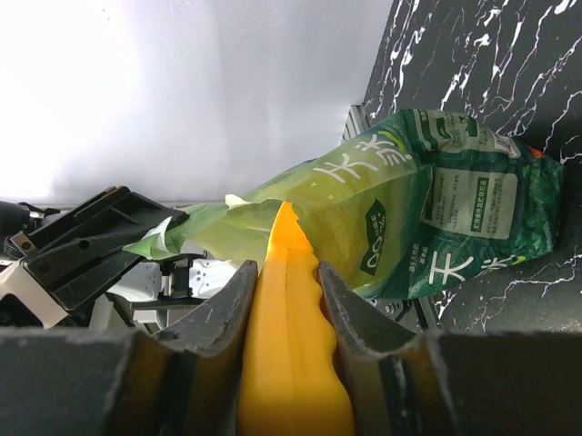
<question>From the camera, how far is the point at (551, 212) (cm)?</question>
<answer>23.6</answer>
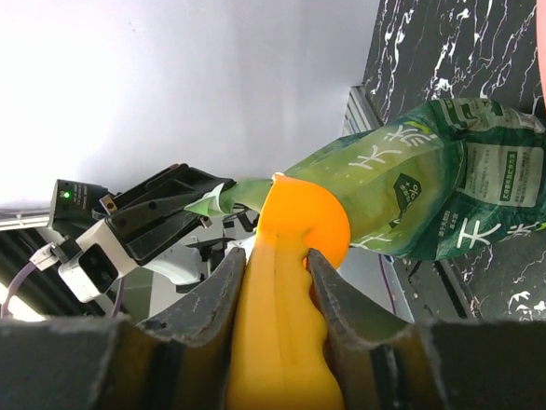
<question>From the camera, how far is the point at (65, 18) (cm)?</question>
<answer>59.7</answer>
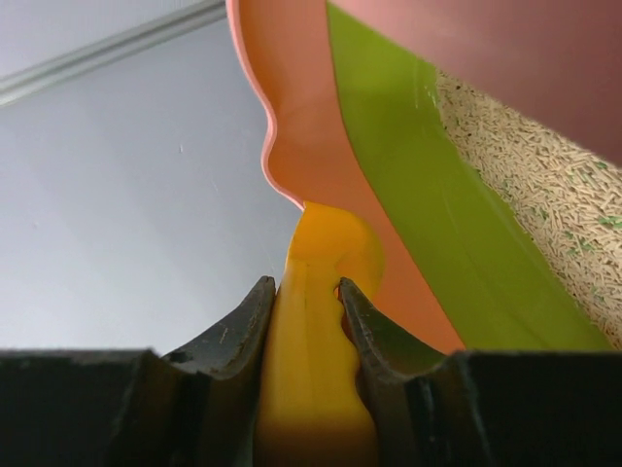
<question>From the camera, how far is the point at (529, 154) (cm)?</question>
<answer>22.9</answer>
